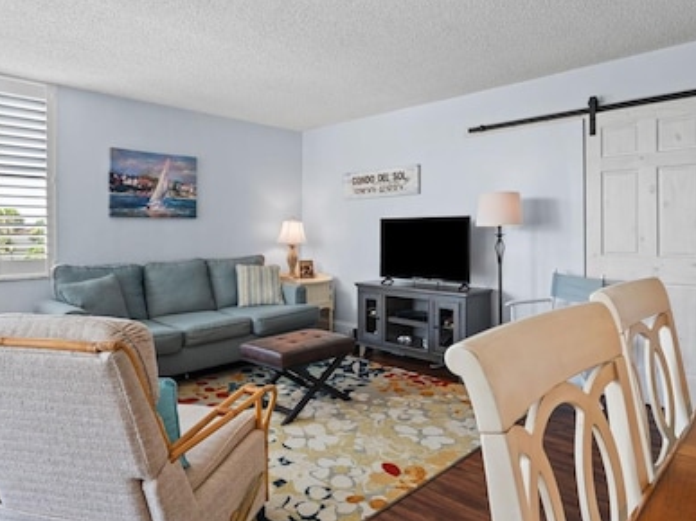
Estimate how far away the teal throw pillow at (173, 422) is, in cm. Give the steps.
Endpoints: (170, 377), (183, 468)
Real size ≈ 31.8 cm
Size in pixels = √((183 - 170)² + (468 - 377)²) = 92 px
Focal length ≈ 500 px
Depth = focal length · real size / size in pixels = 500 · 31.8 / 92 = 172.8 cm
